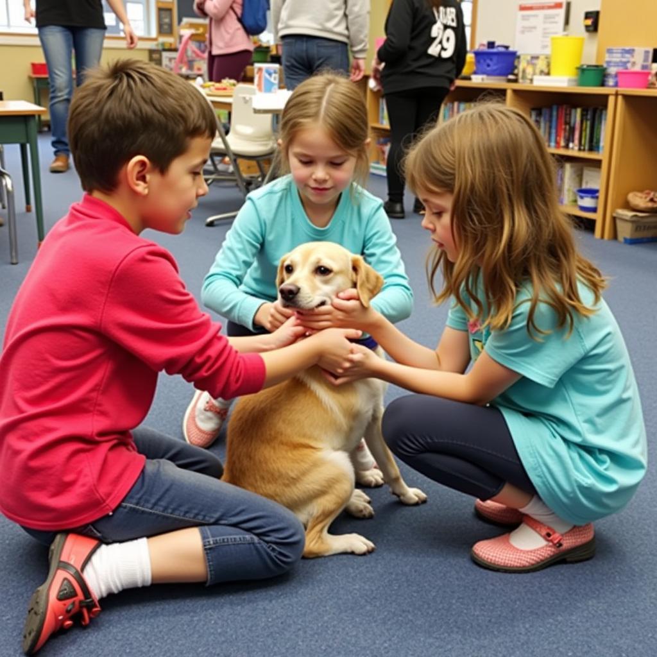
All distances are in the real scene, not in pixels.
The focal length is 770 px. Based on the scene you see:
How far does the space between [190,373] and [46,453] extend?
0.94 feet

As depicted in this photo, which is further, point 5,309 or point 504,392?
point 5,309

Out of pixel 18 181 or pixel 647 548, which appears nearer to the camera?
pixel 647 548

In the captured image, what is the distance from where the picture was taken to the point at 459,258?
151 centimetres

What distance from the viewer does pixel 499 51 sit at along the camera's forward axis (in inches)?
215

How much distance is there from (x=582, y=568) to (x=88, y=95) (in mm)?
1359

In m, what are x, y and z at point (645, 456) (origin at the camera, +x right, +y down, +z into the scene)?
(0.66, 0.27, 1.62)

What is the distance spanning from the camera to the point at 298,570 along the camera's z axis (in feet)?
5.25

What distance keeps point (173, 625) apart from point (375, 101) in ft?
21.1

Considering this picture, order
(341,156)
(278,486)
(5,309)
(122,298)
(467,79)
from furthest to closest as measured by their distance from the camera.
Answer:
(467,79)
(5,309)
(341,156)
(278,486)
(122,298)

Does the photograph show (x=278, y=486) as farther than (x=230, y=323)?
No

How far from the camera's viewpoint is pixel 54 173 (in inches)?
256

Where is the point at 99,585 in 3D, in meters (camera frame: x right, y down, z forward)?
(-0.42, 0.47, 1.43)

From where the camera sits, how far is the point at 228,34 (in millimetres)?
5828

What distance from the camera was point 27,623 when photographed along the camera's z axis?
1333 mm

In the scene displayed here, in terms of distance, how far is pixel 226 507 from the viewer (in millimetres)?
1508

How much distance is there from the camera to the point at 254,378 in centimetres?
149

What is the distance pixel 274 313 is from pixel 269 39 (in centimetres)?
725

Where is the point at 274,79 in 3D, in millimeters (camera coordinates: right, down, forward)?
(-360, -1656, 5141)

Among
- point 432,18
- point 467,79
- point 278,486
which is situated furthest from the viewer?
point 467,79

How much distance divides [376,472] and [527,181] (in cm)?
87

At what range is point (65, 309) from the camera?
4.40ft

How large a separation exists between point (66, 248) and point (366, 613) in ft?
2.84
